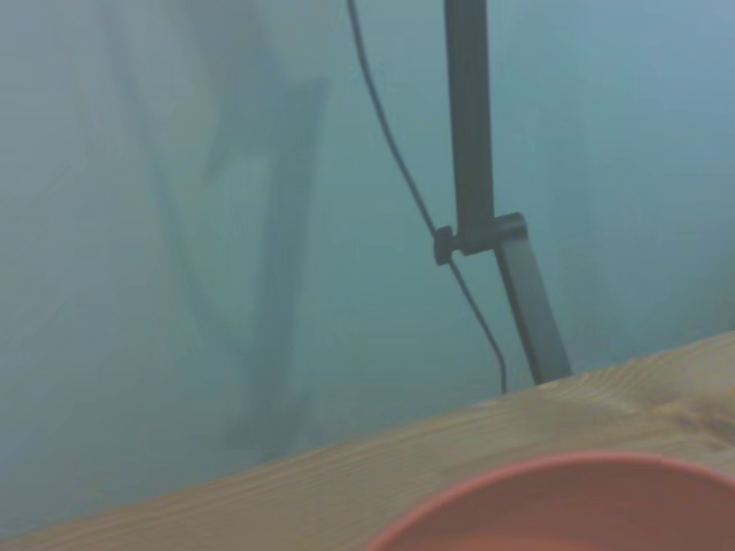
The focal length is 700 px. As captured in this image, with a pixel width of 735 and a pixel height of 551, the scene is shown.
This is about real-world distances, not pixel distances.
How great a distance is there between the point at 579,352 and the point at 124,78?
0.729 metres

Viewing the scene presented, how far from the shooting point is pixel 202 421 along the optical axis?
892 millimetres

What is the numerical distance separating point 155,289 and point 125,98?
21.3cm

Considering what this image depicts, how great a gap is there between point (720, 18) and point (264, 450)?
77.7 centimetres

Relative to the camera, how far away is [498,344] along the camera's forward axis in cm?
98.0

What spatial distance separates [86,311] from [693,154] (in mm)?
769

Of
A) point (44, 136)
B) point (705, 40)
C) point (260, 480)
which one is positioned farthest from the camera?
point (705, 40)

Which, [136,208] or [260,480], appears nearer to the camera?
[260,480]

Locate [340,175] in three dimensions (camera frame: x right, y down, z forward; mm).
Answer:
(-28, -116, 786)

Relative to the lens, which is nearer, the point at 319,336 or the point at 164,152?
the point at 164,152

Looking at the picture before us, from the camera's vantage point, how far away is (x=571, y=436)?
0.448 m

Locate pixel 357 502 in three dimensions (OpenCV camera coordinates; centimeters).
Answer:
(-0.5, 13.2, 41.9)

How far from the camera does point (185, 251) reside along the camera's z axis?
0.773 m

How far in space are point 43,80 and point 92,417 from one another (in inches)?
15.47

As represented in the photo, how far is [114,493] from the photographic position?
0.900 metres

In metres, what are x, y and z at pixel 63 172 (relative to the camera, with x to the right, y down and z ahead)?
(-0.293, -0.104, 0.693)

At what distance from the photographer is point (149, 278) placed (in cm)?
77.5

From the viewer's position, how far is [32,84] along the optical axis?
2.124 ft

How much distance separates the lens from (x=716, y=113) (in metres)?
0.903

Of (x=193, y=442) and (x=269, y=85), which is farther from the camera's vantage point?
(x=193, y=442)

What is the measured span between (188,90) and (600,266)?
1.945 feet

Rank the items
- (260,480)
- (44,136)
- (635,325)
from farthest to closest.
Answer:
(635,325) → (44,136) → (260,480)

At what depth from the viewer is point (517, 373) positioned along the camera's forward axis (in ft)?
3.373
